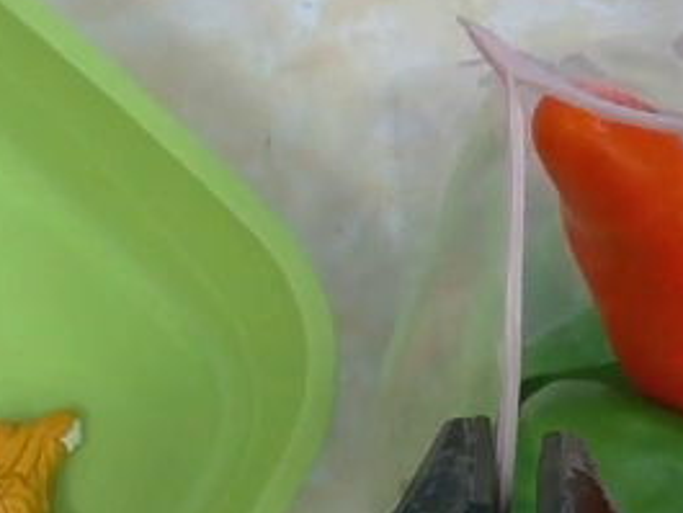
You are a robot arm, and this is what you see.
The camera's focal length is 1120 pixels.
Is the camera closer to the spot at pixel (666, 393) than to the spot at pixel (73, 11)? Answer yes or no.
=> Yes.
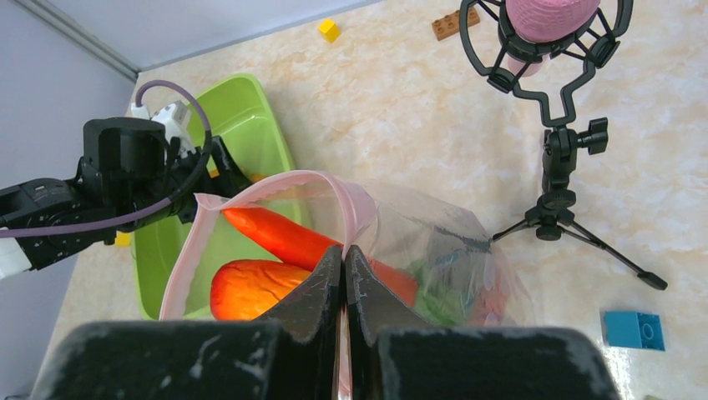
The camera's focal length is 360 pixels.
Is the camera closer to the spot at pixel (658, 182) than to the spot at pixel (449, 160)? Answer yes or no.
=> Yes.
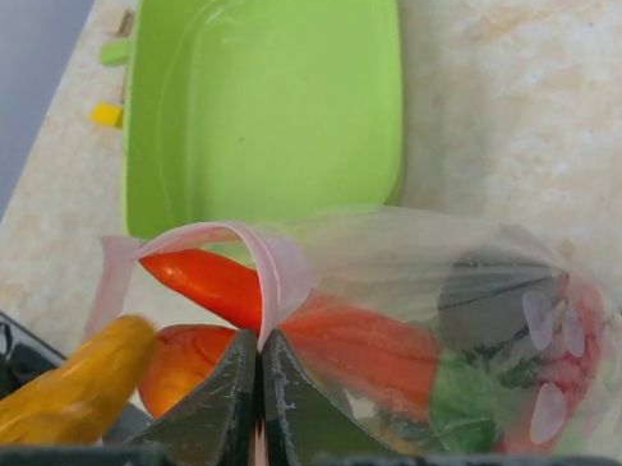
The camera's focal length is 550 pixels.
Is the camera closer to the spot at pixel (203, 180) than to the spot at pixel (203, 451)? Answer yes or no.
=> No.
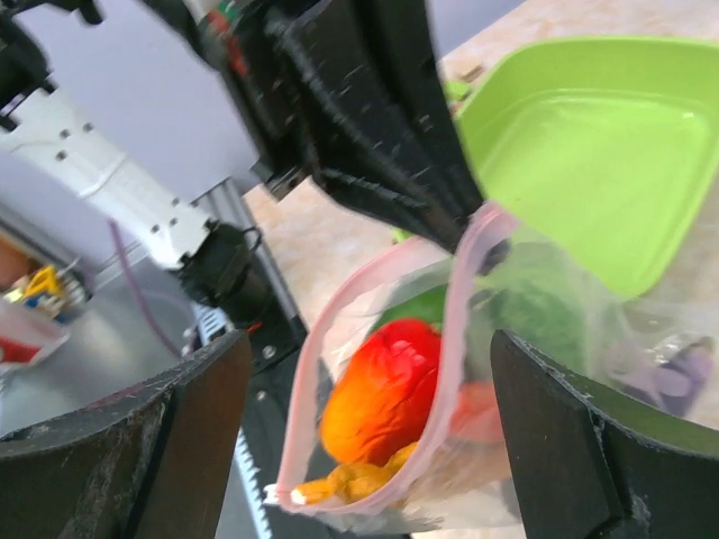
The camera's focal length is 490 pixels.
Is the camera closer to the spot at pixel (27, 273) than to the spot at pixel (371, 104)? Answer yes or no.
=> No.
